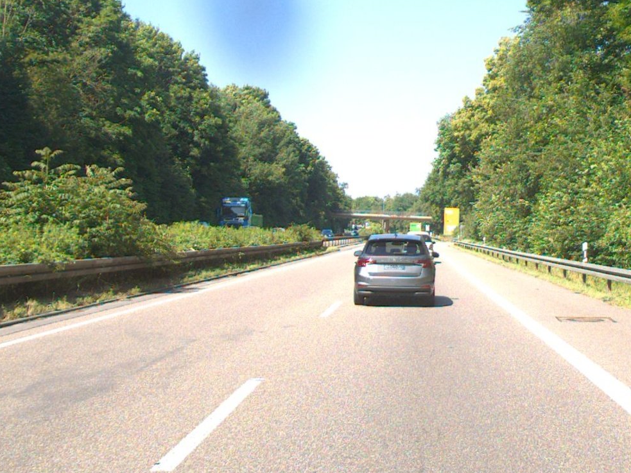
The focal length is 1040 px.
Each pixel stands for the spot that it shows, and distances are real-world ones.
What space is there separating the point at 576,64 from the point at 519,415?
39.0m

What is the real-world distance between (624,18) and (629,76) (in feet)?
15.4

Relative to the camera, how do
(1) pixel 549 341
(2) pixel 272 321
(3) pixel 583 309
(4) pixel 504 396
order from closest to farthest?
(4) pixel 504 396 → (1) pixel 549 341 → (2) pixel 272 321 → (3) pixel 583 309

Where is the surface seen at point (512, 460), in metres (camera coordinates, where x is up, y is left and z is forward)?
(-1.47, -1.35, 7.05)

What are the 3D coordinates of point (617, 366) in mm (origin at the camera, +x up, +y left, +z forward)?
(-1455, -3534, 11869)

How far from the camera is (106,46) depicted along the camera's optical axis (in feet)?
259

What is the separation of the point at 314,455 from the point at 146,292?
18143 millimetres

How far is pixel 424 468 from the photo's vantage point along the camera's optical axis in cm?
681

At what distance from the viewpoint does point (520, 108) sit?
189 feet

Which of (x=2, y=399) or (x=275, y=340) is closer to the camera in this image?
(x=2, y=399)

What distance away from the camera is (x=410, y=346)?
1397cm

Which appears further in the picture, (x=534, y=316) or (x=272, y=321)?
(x=534, y=316)

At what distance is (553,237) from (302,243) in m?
23.8

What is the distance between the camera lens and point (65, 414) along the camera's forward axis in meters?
8.99

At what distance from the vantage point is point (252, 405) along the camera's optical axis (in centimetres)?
933

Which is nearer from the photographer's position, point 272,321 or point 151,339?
point 151,339

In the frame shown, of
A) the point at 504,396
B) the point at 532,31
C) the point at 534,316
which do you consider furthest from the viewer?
the point at 532,31

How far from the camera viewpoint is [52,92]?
6952 centimetres

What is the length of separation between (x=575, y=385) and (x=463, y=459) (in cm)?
363

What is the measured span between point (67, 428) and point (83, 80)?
7453 centimetres

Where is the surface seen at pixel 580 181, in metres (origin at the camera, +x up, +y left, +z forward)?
(1.99, -9.98, 38.33)

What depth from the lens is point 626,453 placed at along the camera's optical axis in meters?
7.12

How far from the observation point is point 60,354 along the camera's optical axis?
43.2ft
